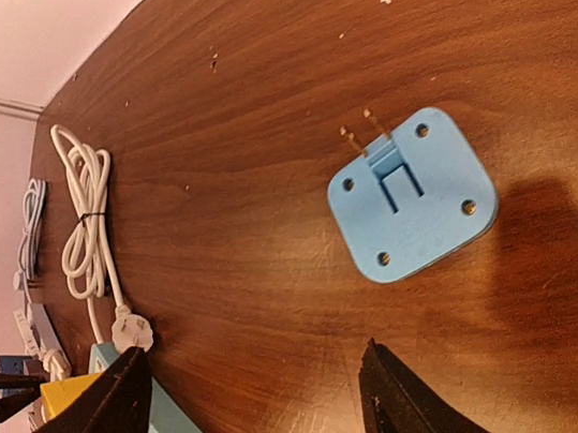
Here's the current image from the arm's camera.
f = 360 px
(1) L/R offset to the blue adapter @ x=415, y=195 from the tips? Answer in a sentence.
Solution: With respect to the gripper tips, the lateral displacement of the blue adapter @ x=415, y=195 is 63 mm right.
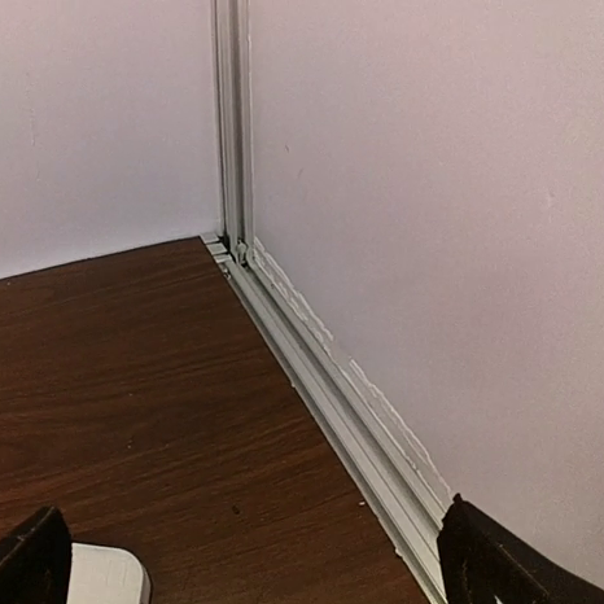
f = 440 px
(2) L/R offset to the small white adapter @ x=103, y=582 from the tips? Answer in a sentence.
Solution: With respect to the gripper tips, the lateral displacement of the small white adapter @ x=103, y=582 is 67 mm left.
